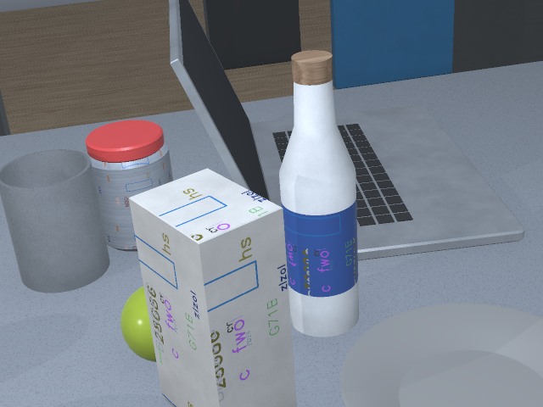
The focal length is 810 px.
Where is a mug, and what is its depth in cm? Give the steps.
Location: (54, 220)
Opposite edges: (40, 152), (67, 291)
Size in pixels = √((67 − 40)² + (291 − 152)²) = 142 px
Physical size ≈ 13.8 cm
Distance from the camera = focal length × physical size / size in pixels = 810 × 13.8 / 142 = 78.7 cm
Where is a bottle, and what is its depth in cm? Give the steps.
Location: (319, 206)
Opposite edges: (309, 51), (328, 336)
Size in pixels = √((328 − 309)² + (336 − 51)²) = 286 px
Physical size ≈ 23.5 cm
Distance from the camera = focal length × physical size / size in pixels = 810 × 23.5 / 286 = 66.6 cm
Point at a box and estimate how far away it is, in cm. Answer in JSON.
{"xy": [216, 292], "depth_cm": 50.2}
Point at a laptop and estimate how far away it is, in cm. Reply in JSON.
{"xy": [383, 146], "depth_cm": 97.8}
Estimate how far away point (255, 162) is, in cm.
89.6
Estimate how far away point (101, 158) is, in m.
0.77
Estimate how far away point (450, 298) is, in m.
0.71
